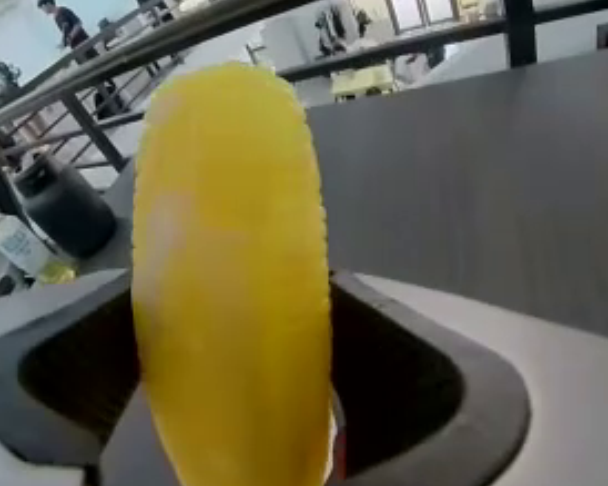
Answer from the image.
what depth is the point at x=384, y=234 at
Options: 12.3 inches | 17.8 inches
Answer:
17.8 inches
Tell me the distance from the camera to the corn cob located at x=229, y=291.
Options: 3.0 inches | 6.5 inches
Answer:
3.0 inches
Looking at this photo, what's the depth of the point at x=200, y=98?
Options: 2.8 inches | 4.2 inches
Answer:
2.8 inches
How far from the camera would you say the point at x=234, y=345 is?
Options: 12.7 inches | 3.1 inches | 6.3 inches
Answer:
3.1 inches
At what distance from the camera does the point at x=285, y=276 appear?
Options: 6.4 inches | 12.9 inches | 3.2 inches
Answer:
3.2 inches
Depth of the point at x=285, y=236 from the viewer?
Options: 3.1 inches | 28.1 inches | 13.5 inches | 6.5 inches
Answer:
3.1 inches
